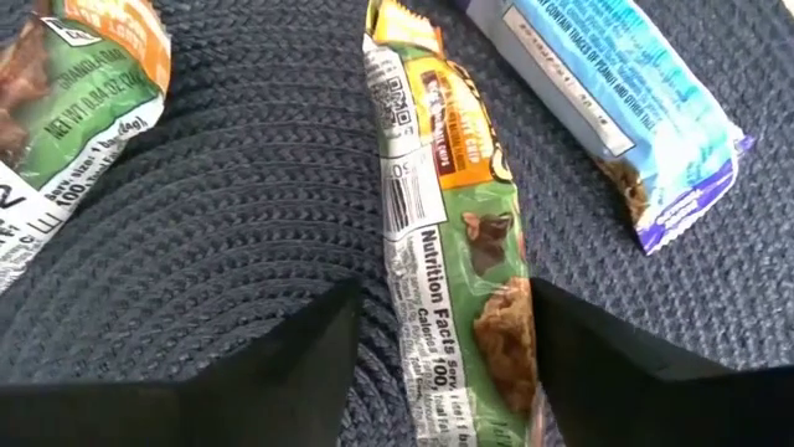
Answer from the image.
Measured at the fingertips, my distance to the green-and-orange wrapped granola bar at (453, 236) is 3 cm.
